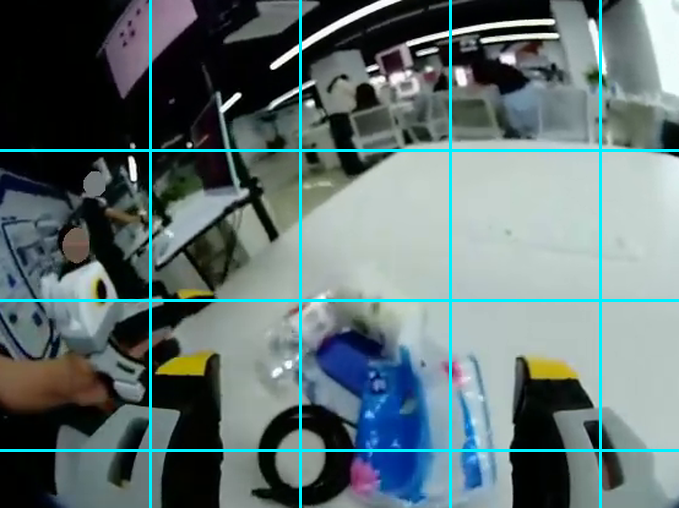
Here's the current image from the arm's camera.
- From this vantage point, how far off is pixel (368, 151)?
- 2.622 m
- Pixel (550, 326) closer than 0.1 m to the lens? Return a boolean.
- false
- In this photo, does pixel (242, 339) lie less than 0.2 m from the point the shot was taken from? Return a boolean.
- false
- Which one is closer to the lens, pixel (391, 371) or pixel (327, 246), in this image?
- pixel (391, 371)
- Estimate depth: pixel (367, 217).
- 0.569 m
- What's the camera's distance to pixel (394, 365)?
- 0.222 m
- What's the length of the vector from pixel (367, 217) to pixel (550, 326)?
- 0.432 m
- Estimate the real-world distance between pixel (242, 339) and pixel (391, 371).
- 0.262 m
